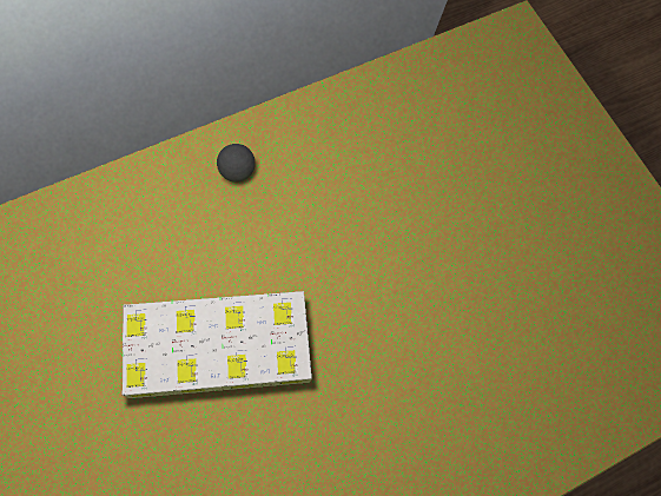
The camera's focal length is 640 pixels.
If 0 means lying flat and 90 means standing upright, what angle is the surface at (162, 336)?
Approximately 0 degrees.
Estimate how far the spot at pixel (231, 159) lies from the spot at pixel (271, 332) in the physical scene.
Approximately 253 millimetres.
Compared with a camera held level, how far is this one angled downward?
Approximately 71 degrees.
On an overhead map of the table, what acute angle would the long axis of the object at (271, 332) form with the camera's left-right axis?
Approximately 6 degrees.
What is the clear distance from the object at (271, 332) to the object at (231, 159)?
Approximately 176 millimetres.
